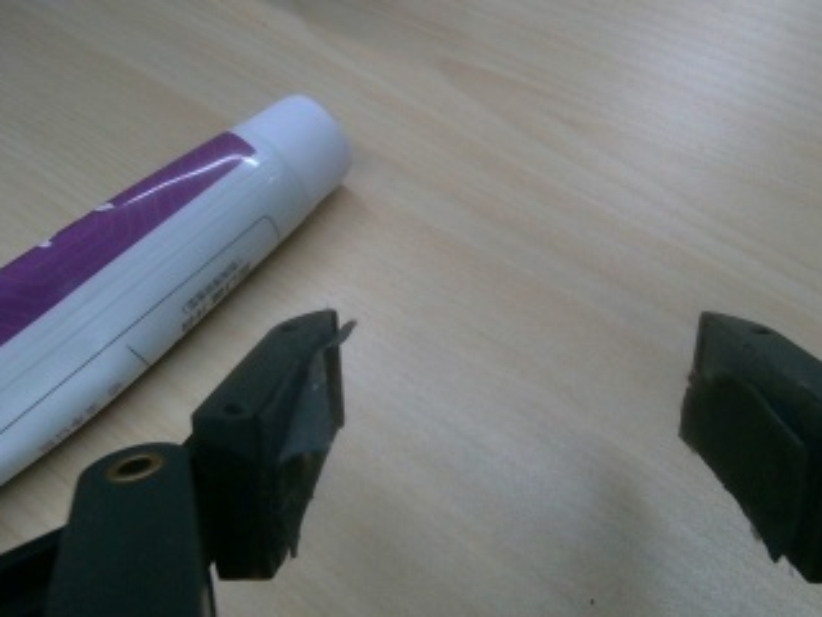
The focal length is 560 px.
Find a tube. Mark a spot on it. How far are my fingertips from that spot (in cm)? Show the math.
Where the fingertips would meet: at (508, 340), depth: about 11.2 cm
Tube: at (42, 340), depth: about 11.8 cm
Ahead = object depth - fingertip depth = 11.8 - 11.2 = 0.6 cm
Right of the fingertips: about -9.8 cm
Down from the fingertips: about 0.0 cm
Straight-line distance = sqrt(ahead^2 + right^2 + down^2) = sqrt(0.6^2 + (-9.8)^2 + 0.0^2) = 9.8 cm
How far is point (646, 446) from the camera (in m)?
0.134
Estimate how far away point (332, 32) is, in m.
0.213
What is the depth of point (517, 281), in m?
0.157
